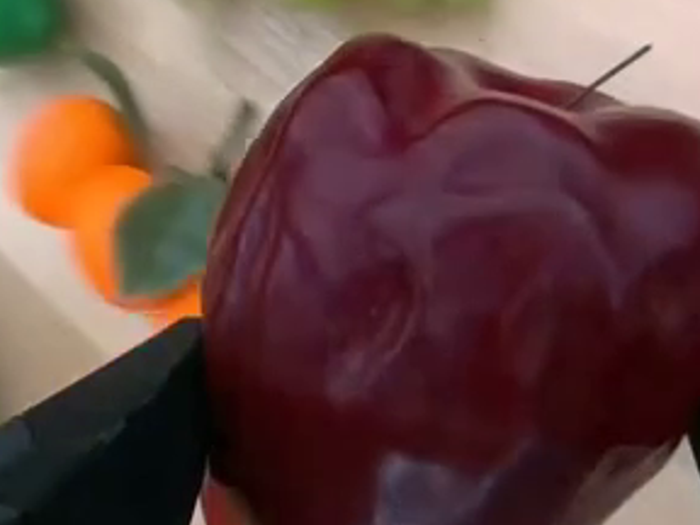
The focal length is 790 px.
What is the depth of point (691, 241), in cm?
8.0
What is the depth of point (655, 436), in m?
0.08
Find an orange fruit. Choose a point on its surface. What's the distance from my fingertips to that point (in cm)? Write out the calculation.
Where the fingertips would meet: pixel (441, 345), depth ≈ 10.9 cm
Orange fruit: pixel (74, 142), depth ≈ 24.3 cm
Forward = object depth − fingertip depth = 24.3 − 10.9 = 13.4 cm
Right of the fingertips ≈ -10.1 cm
Down from the fingertips ≈ -4.0 cm
Total distance = √(forward² + right² + down²) = √(13.4² + (-10.1)² + (-4.0)²) = 17.3 cm
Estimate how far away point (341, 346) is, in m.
0.08
